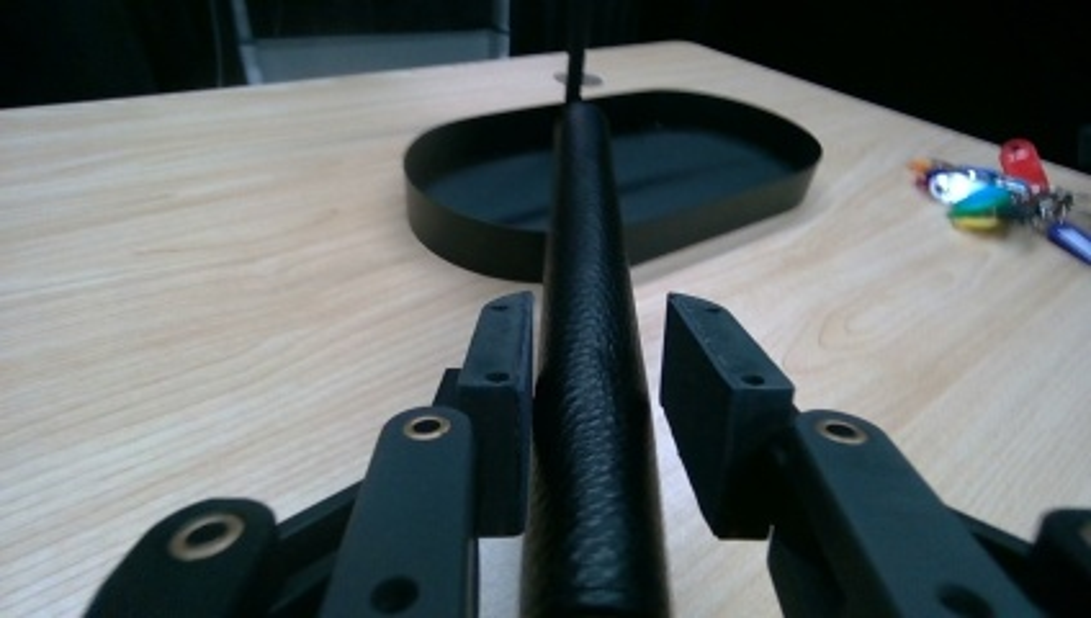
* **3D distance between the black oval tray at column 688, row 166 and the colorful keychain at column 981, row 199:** 20 centimeters
